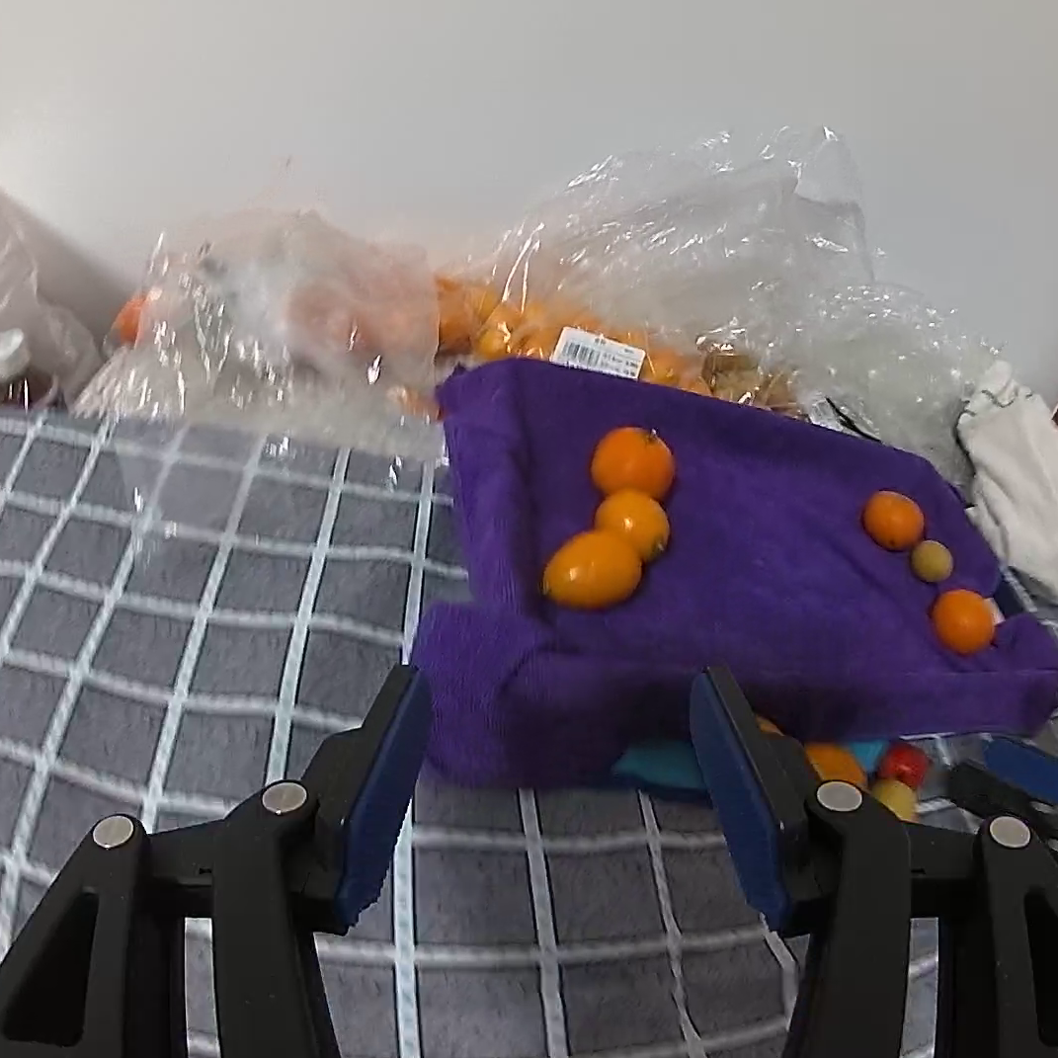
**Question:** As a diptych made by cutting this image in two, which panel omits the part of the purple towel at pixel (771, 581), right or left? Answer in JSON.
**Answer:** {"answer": "left"}

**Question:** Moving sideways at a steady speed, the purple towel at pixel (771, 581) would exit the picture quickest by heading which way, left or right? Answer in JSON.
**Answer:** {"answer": "right"}

